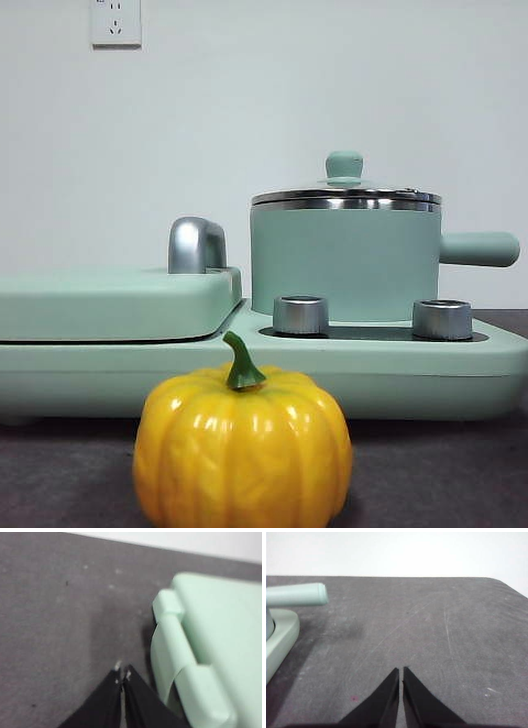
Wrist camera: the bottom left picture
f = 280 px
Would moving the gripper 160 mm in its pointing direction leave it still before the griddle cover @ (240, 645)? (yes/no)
no
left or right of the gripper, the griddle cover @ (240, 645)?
right
